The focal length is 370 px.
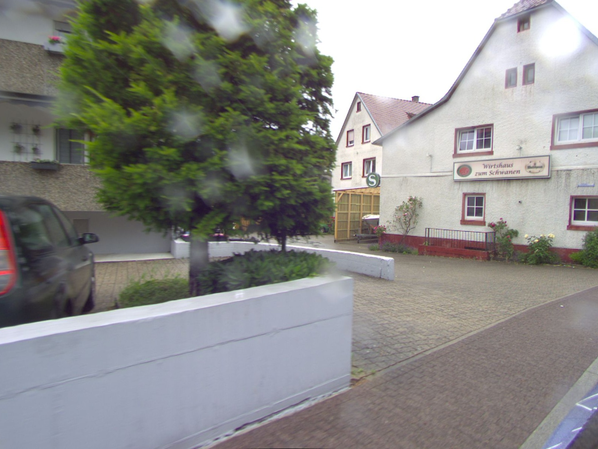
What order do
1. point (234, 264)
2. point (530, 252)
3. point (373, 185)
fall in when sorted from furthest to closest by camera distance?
point (373, 185), point (530, 252), point (234, 264)

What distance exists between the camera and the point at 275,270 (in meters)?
8.63

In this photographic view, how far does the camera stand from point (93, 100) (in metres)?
3.04

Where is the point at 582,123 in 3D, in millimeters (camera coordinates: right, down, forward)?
(9994, -3429, 13348)

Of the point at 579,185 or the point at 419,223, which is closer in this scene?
the point at 579,185

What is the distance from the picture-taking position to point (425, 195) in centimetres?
1744

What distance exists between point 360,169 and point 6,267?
28.9 meters

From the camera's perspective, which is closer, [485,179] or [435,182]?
[485,179]

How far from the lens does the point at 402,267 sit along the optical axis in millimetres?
11862

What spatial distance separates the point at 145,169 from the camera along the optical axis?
2541 mm

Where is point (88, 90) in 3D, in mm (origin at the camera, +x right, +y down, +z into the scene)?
(-1509, -918, 2603)

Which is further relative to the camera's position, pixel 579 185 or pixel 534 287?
pixel 579 185

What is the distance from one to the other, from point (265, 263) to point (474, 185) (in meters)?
10.7

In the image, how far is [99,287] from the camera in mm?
6597

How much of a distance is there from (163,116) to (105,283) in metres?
5.37

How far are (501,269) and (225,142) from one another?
11.2m

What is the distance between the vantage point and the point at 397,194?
18493 mm

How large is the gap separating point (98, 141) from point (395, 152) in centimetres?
1740

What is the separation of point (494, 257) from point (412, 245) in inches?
148

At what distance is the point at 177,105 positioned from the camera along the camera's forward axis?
8.90 feet

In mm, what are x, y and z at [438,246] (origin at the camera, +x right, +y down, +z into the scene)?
(5950, 882, 16076)

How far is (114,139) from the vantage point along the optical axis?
8.99ft

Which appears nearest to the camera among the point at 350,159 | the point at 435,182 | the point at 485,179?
the point at 485,179
